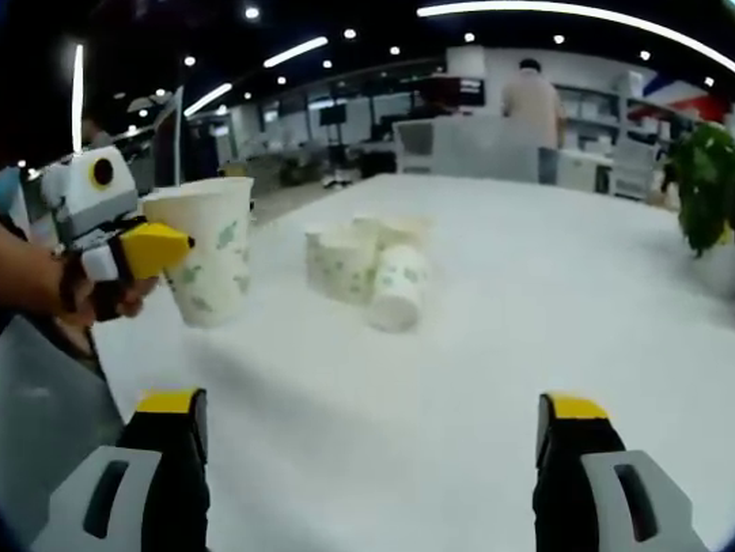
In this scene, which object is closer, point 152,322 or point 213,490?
point 213,490

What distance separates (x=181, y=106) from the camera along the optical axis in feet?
1.429

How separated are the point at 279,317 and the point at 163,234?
259mm

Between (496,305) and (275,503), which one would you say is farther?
(496,305)

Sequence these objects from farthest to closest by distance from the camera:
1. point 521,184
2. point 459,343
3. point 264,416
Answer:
point 521,184
point 459,343
point 264,416

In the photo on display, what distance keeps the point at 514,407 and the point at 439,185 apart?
87.0cm

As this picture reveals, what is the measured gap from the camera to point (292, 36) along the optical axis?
3.253m

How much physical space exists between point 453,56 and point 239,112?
4208 mm

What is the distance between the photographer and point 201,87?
3.967 m

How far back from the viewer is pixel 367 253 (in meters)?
0.347

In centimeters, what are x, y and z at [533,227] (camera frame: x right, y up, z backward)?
(35.9, 10.2, -54.4)

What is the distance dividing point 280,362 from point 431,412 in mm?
163

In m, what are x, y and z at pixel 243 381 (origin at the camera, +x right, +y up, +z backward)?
(-0.127, -0.110, -0.265)

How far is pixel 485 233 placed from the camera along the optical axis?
21.22 inches

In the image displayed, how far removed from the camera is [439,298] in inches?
14.26

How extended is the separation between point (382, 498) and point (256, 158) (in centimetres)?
567.6

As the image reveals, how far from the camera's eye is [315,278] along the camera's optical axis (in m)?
0.417

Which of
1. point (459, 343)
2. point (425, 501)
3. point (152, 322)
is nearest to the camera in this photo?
point (425, 501)

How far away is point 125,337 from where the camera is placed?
1.092 feet

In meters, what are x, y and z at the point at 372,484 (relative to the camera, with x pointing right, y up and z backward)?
(0.004, -0.148, -0.165)

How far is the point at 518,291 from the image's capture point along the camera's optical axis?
13.82 inches

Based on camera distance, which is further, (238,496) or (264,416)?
(264,416)

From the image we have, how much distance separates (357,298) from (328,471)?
229mm
